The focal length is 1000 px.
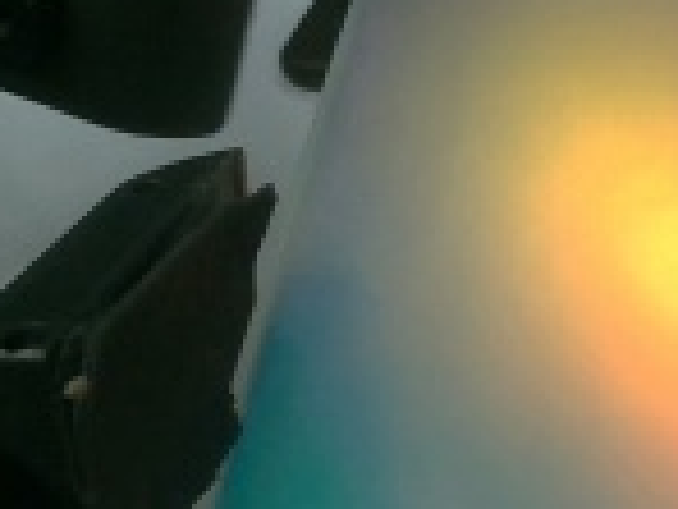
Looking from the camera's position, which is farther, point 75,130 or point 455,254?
point 75,130

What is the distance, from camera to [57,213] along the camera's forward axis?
1.092ft

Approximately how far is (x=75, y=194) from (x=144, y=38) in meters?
0.234

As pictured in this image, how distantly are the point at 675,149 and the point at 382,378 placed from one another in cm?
3.3

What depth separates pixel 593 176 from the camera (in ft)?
0.288

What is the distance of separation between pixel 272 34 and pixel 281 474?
0.308m

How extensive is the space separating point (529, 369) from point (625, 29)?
0.039 meters

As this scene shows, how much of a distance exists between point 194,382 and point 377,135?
0.098 feet

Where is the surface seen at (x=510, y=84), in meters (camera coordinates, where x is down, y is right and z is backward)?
(-0.017, 0.017, -0.097)

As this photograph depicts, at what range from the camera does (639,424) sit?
74mm

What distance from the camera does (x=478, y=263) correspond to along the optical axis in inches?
3.41

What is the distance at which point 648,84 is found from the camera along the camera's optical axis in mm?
92

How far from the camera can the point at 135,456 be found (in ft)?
0.246

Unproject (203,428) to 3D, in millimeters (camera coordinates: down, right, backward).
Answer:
(14, -10, -84)

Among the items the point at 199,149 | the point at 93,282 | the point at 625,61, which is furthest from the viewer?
the point at 199,149

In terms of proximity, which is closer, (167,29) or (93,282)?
(93,282)

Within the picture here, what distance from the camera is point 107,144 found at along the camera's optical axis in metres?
0.349

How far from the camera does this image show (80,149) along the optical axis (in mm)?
351

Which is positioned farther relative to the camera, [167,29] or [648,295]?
[167,29]

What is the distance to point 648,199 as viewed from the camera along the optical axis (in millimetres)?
85

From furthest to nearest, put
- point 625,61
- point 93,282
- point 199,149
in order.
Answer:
1. point 199,149
2. point 625,61
3. point 93,282

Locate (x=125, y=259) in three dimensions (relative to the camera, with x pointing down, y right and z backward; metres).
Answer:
(0.000, -0.015, -0.076)
